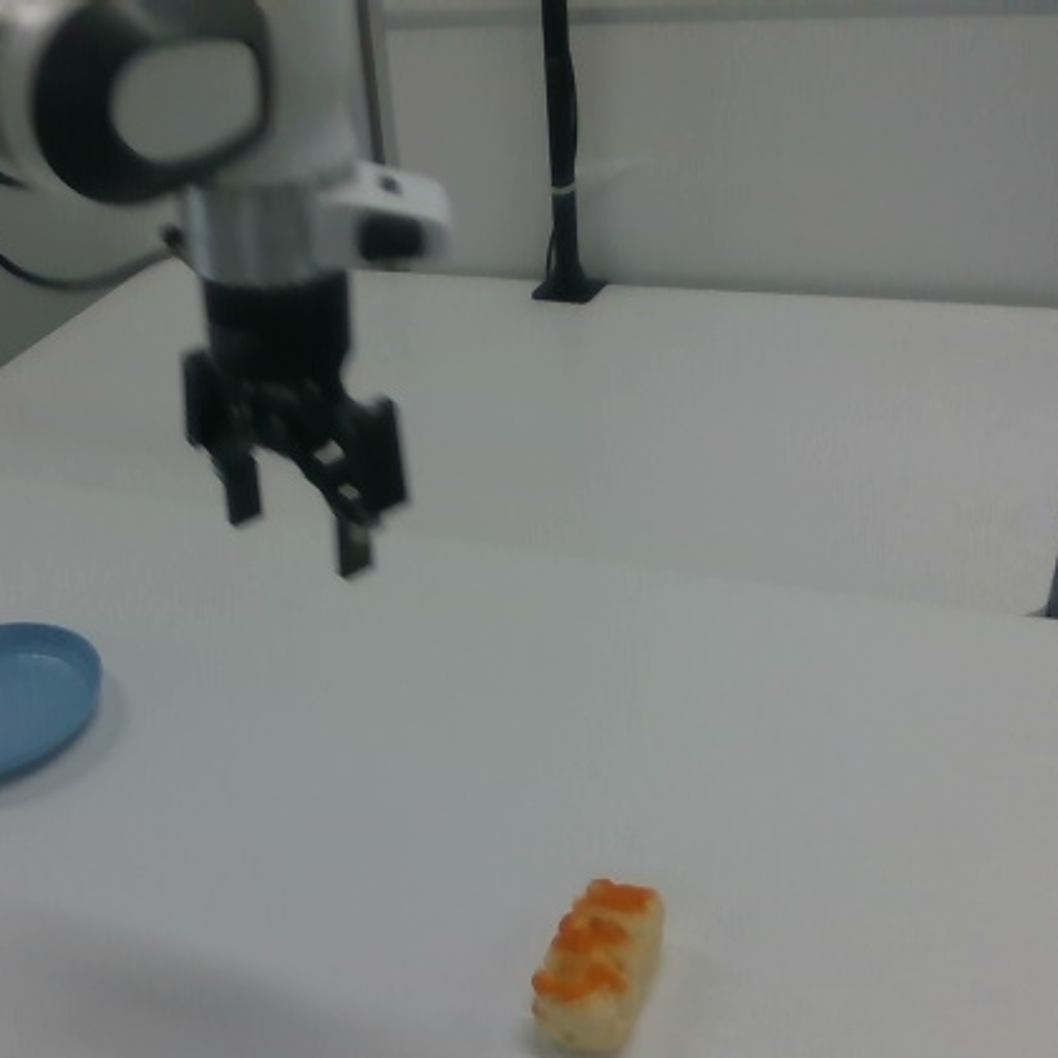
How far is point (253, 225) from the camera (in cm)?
70.1
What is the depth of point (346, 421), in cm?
74.6
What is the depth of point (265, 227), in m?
0.701
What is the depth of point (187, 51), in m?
0.614
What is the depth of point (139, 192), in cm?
64.3
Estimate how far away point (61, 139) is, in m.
0.611
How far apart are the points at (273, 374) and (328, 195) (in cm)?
9.3
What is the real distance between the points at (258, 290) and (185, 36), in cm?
15.6
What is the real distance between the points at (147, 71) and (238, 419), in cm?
22.6
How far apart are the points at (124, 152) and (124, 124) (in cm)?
1.1
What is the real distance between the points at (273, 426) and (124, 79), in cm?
21.8
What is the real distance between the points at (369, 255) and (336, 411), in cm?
8.2
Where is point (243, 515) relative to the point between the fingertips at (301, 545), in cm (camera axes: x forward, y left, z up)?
2.2, 3.3, 1.8
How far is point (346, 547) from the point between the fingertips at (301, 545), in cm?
5.4
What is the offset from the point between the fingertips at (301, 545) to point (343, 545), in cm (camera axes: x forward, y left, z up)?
-5.0, -2.4, -0.2
